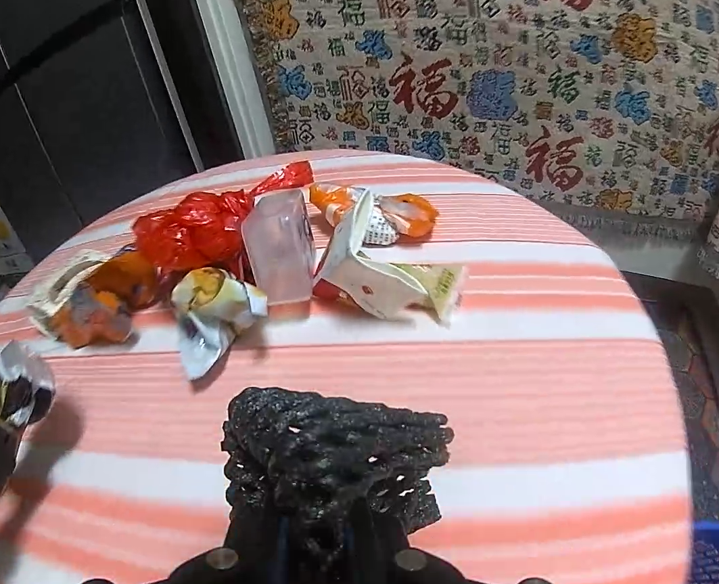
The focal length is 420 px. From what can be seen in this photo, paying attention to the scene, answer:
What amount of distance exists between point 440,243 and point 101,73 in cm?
81.0

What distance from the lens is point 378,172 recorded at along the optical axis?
1.451ft

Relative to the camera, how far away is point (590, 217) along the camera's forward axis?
2.453 feet

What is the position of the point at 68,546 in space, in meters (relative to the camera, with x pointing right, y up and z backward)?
(-0.166, -0.139, -0.160)

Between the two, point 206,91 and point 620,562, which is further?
point 206,91

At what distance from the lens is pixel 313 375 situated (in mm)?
243

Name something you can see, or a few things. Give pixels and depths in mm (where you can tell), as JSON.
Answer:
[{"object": "white carton", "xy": [364, 278], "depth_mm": 244}, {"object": "black foam net", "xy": [332, 461]}, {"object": "clear plastic cup", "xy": [277, 252]}, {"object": "red plastic bag", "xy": [196, 232], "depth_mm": 249}]

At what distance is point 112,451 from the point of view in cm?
21.0

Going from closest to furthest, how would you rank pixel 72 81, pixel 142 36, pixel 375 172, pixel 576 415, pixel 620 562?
pixel 620 562 < pixel 576 415 < pixel 375 172 < pixel 142 36 < pixel 72 81

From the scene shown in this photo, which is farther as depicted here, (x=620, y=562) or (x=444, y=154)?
(x=444, y=154)

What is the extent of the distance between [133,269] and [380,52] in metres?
0.576

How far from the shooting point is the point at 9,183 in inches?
37.06

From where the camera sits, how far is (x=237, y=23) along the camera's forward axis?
2.004ft

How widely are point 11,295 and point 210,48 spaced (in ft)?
1.711

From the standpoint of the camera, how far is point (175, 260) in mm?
244

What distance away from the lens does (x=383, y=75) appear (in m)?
0.666

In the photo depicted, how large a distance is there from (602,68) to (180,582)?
805mm

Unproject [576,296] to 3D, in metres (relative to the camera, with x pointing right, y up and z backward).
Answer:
(0.160, 0.003, -0.277)
